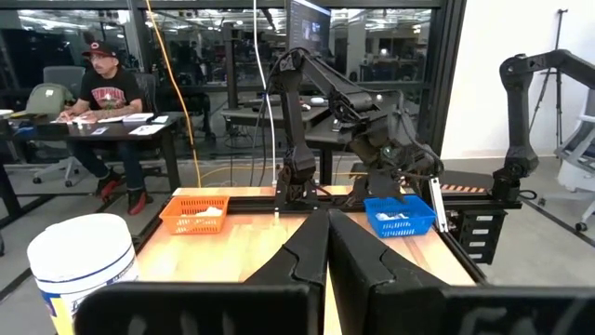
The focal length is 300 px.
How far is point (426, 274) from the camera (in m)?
0.062
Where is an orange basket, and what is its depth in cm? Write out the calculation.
Location: (178, 217)
Endpoints: (160, 215), (225, 215)
Size in the image = 225 − 160 = 65 px
Actual size ≈ 16.4 cm
Distance = focal length × actual size / size in the image = 300 × 16.4 / 65 = 75.7 cm
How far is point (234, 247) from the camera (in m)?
0.704
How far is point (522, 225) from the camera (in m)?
2.137
